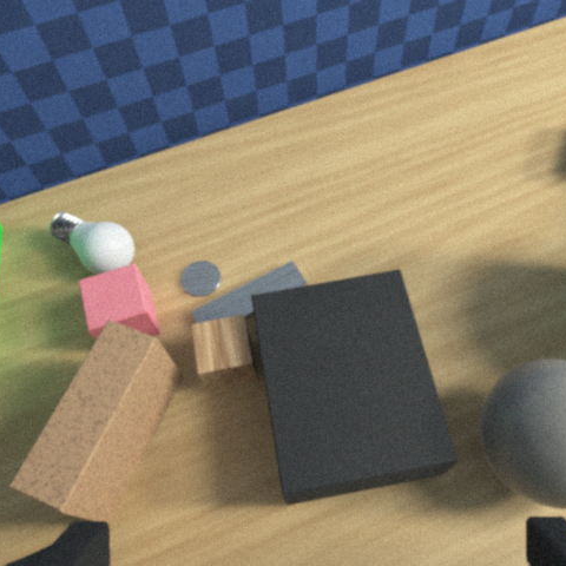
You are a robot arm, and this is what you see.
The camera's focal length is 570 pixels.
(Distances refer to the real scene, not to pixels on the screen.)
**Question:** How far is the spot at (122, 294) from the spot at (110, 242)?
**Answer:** 3.6 cm.

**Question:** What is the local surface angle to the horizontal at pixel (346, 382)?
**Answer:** 0°.

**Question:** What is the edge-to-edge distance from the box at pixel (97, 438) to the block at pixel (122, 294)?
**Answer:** 1.2 cm.

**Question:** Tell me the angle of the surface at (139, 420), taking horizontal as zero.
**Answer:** 90°.

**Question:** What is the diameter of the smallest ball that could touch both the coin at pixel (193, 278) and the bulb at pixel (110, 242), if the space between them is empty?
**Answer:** 3.0 cm.

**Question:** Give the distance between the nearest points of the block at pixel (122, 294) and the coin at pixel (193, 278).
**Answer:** 1.9 cm.

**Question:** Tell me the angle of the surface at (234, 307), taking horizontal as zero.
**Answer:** 0°.

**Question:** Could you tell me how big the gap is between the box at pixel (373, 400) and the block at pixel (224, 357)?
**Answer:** 0.5 cm.

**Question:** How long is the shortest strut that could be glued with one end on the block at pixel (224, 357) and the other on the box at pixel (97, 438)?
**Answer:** 1.2 cm.

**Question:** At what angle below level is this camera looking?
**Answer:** 62°.

